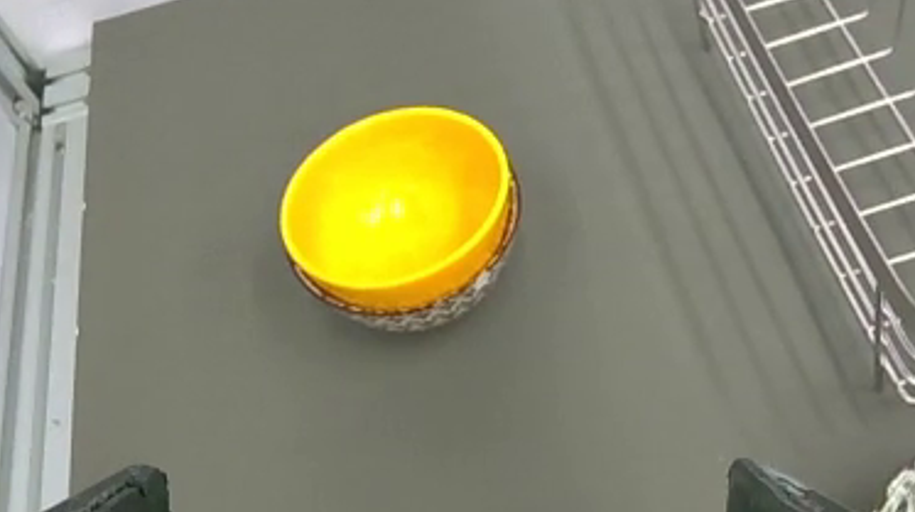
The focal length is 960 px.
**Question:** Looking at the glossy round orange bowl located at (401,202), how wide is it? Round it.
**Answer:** 0.11 m.

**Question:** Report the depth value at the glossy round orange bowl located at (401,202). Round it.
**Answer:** 0.50 m.

